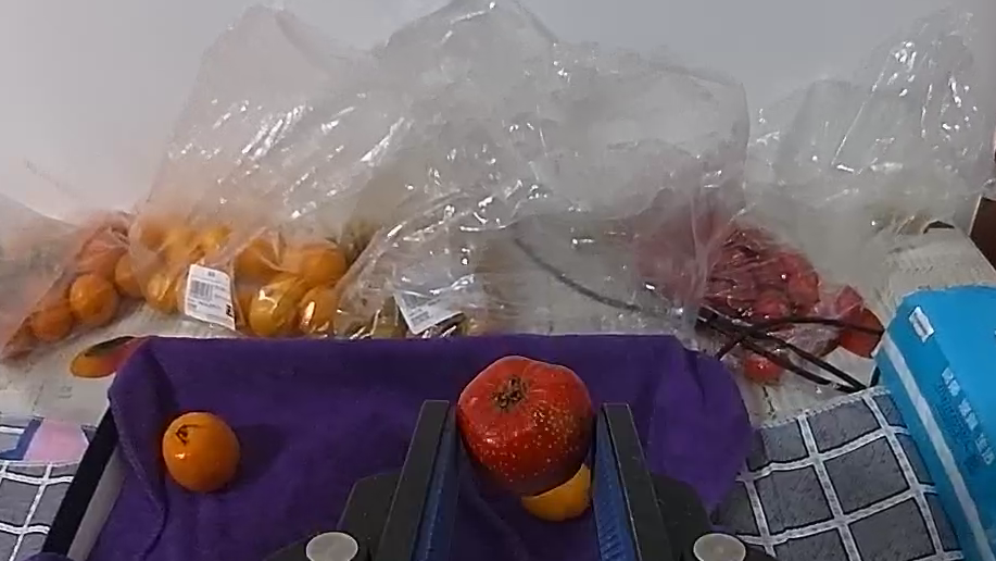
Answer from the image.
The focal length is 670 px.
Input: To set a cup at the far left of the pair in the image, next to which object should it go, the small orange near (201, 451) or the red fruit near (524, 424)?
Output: the small orange
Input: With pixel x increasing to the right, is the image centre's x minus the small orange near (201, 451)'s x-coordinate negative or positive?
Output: positive
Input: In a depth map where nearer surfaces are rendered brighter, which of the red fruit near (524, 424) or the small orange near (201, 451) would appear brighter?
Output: the red fruit
